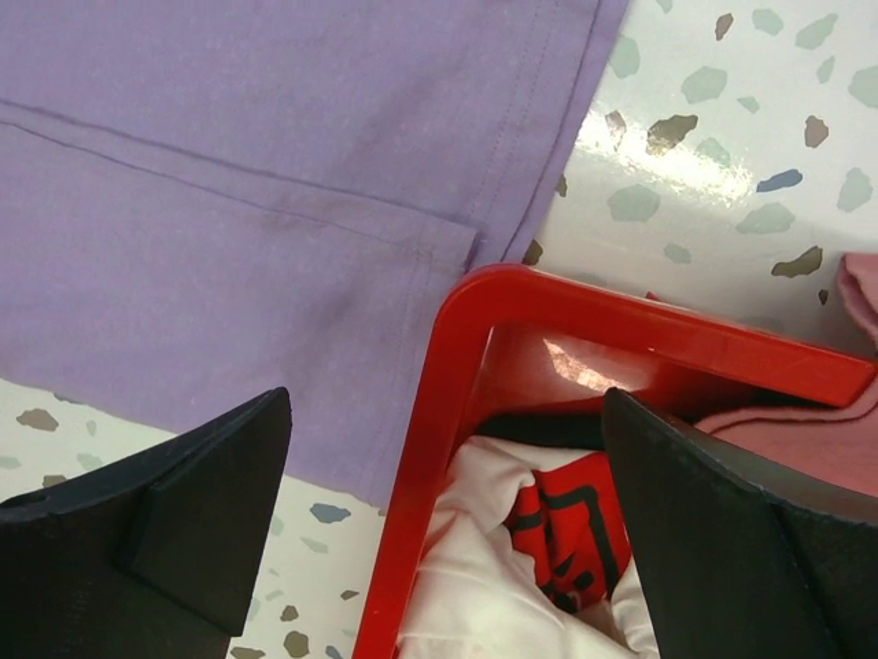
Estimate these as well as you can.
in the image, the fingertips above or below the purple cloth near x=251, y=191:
below
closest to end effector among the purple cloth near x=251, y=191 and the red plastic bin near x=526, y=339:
red plastic bin
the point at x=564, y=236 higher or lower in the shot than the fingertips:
higher
